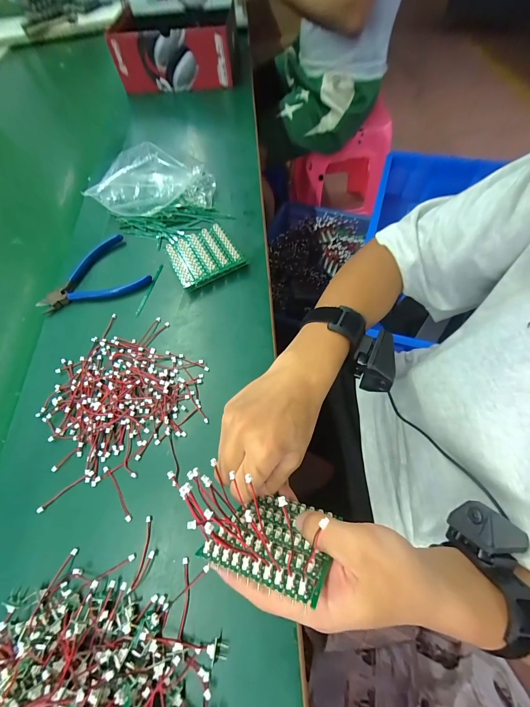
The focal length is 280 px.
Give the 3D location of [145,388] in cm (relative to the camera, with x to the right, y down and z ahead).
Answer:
(-13.3, 3.9, 31.6)

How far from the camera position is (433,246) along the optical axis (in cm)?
28.5

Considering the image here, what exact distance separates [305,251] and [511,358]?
70.0 centimetres

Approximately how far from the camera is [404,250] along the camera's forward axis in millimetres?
302

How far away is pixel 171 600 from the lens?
23.7 centimetres

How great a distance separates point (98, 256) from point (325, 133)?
35.61 inches

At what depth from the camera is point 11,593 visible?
9.66 inches

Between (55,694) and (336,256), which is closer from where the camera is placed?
(55,694)

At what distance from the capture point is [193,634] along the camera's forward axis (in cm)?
23.0

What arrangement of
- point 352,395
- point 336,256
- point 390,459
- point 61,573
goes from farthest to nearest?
1. point 336,256
2. point 352,395
3. point 390,459
4. point 61,573

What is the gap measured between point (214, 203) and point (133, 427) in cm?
35.8

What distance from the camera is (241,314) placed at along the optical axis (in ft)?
1.179

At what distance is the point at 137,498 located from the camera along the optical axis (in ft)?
0.896

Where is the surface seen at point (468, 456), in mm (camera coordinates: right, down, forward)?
(209, 105, 291)

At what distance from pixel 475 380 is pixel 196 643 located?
0.329 meters

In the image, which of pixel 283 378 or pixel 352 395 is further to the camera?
pixel 352 395

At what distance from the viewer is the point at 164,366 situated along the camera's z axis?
33.2 cm

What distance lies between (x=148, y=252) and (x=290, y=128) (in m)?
0.887

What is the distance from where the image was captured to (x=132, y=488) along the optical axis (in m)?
0.277

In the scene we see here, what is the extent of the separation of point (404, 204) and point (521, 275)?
0.854 m

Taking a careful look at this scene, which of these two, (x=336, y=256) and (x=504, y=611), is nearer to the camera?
(x=504, y=611)

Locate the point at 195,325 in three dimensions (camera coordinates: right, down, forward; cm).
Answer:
(-8.7, -3.6, 35.7)

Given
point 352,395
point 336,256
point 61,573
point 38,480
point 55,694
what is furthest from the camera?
point 336,256
